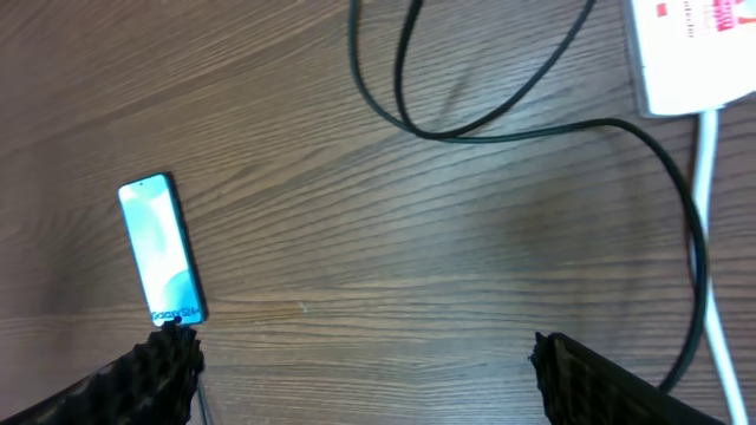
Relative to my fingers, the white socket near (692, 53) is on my right.
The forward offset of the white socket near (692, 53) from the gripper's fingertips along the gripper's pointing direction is 16.6 centimetres.
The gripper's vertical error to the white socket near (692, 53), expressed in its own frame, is 6.3 centimetres up.
